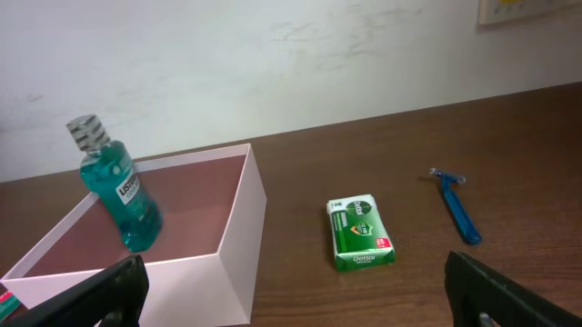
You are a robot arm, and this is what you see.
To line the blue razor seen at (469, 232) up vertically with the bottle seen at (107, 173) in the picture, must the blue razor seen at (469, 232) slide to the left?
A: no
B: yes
B
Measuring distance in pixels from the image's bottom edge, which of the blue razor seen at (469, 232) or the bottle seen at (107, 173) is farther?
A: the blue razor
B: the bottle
B
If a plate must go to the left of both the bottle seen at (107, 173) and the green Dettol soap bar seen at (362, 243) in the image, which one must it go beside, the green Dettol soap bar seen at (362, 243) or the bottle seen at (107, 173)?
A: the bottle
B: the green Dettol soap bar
A
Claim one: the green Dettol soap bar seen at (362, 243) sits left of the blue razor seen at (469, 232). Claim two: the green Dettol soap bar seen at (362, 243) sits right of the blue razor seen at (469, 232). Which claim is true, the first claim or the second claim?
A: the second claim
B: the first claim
B
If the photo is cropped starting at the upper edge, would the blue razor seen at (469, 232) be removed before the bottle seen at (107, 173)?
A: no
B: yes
A
